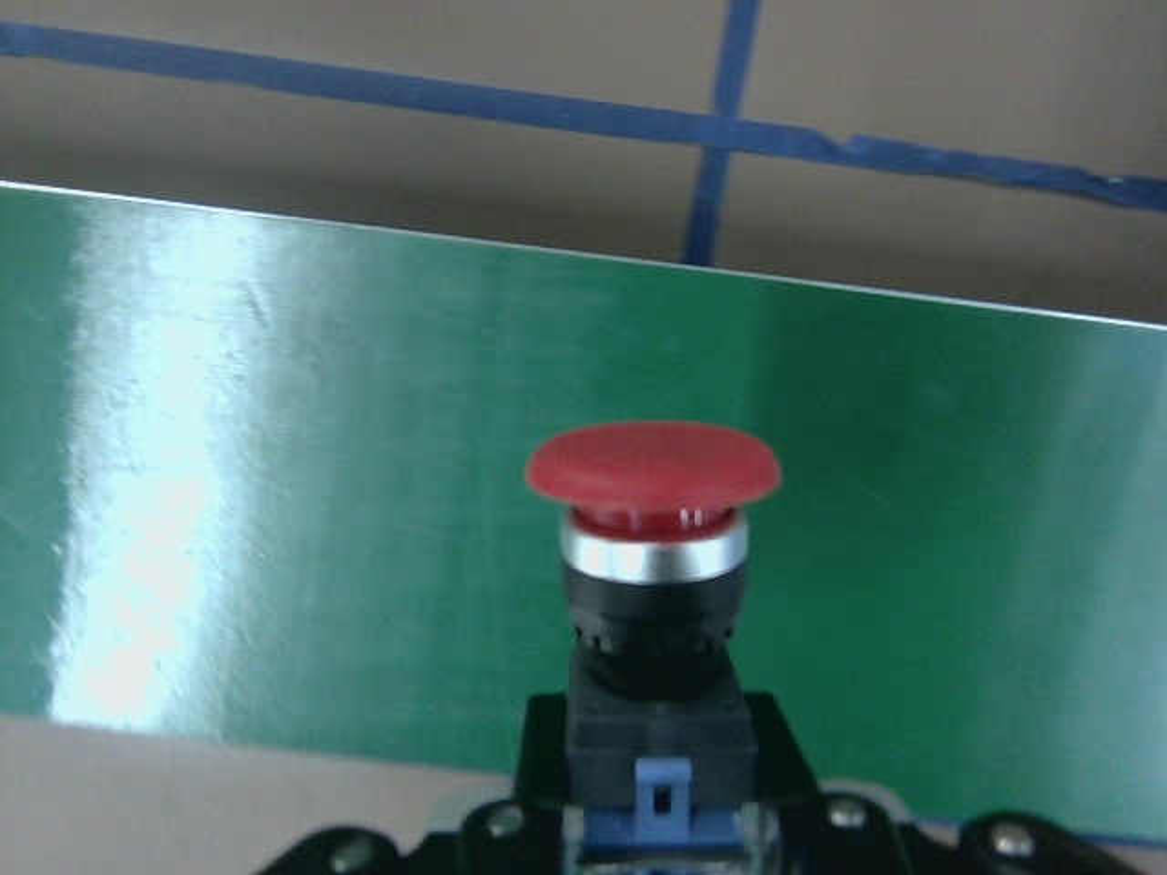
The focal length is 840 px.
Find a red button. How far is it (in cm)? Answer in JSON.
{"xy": [670, 482], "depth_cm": 13.4}
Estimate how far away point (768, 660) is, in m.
0.23
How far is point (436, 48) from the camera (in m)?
0.27
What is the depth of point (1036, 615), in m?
0.23
